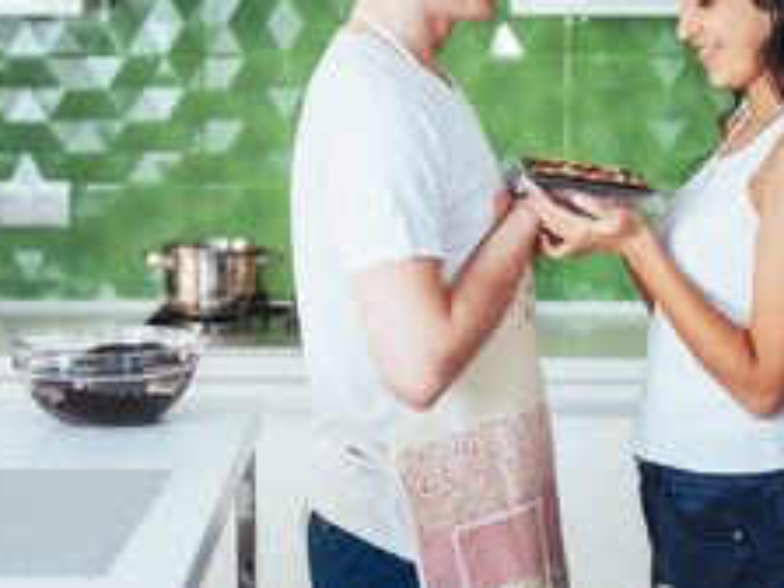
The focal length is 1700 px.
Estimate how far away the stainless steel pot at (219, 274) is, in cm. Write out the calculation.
Opposite edges: (147, 265), (280, 256)
Physical size ≈ 26.3 cm
Size in the image = √((280 - 147)² + (265 - 256)²) = 133 px
Depth = focal length × physical size / size in the image = 1700 × 26.3 / 133 = 336.2 cm
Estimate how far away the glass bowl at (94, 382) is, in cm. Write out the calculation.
Opposite edges: (11, 361), (202, 355)
Physical size ≈ 22.7 cm
Size in the image = √((202 - 11)² + (361 - 355)²) = 191 px
Depth = focal length × physical size / size in the image = 1700 × 22.7 / 191 = 202.0 cm
